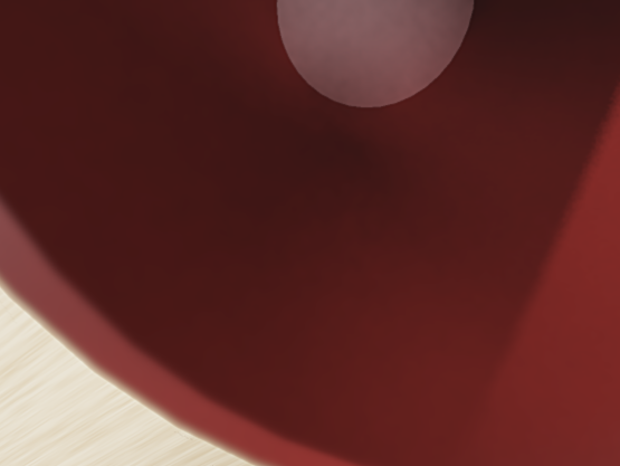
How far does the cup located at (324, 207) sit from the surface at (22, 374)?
Just about 14.2 centimetres.

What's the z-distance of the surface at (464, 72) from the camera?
It's about 8.6 centimetres away.

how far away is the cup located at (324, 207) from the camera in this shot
It's about 5.2 centimetres away.

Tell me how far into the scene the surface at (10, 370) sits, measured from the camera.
Depth: 13.7 centimetres.

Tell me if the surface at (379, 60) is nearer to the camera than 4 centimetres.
no

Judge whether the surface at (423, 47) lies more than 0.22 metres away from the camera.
no

